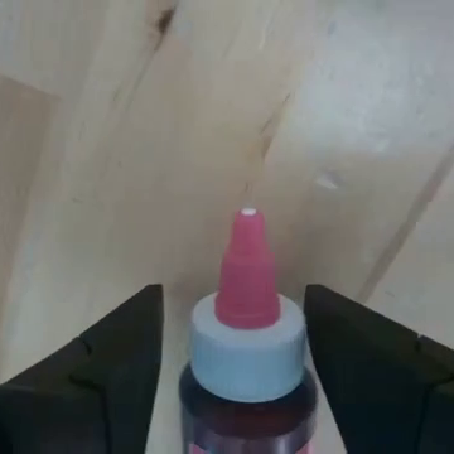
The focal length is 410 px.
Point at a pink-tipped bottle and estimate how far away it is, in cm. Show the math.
Position in the image: (249, 391)
Opposite edges: (191, 331), (304, 331)
Apparent size = 304 - 191 = 113 px
Physical size ~ 2.5 cm
Distance = focal length * physical size / apparent size = 410 * 2.5 / 113 = 9.1 cm
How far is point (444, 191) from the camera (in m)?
0.103
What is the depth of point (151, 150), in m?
0.101
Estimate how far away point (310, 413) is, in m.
0.090
